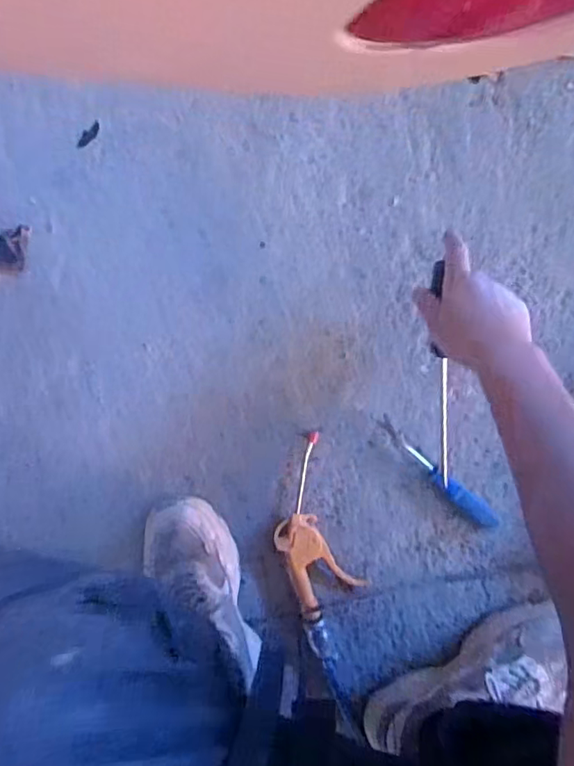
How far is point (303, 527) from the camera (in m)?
0.641
